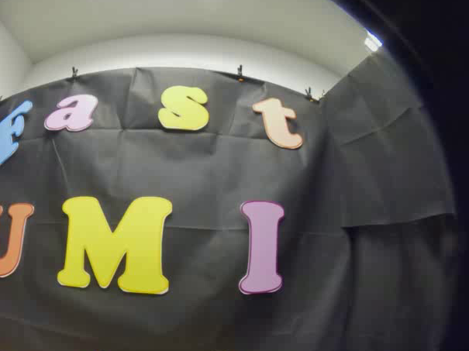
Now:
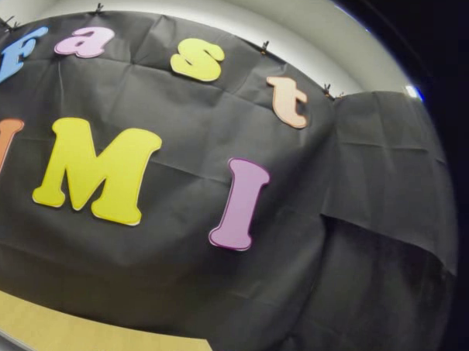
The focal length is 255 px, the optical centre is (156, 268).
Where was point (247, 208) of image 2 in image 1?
[270, 247]
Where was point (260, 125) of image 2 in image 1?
[261, 159]
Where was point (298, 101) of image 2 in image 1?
[288, 120]
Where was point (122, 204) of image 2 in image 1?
[148, 274]
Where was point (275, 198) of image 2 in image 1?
[294, 228]
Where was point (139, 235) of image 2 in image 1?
[171, 300]
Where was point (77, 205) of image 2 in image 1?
[103, 283]
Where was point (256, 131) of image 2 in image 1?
[259, 166]
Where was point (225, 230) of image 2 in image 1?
[254, 276]
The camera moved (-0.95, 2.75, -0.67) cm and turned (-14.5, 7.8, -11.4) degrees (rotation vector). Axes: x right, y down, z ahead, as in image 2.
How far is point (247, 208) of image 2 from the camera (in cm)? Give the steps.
In image 1: (270, 247)
Lens distortion: too large to triangulate
Depth ≈ 75.6 cm
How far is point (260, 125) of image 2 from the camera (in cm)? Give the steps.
In image 1: (261, 159)
Lens distortion: too large to triangulate
Depth ≈ 67.8 cm
